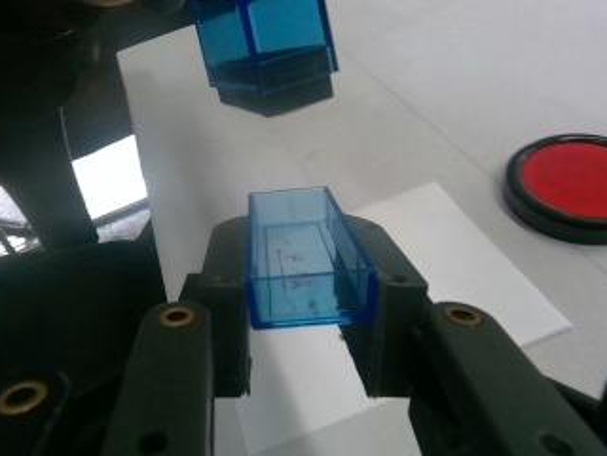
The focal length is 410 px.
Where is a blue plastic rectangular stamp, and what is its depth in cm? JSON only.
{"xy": [312, 280], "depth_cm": 7.9}
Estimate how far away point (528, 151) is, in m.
0.226
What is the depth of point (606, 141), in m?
0.216
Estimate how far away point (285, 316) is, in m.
0.081
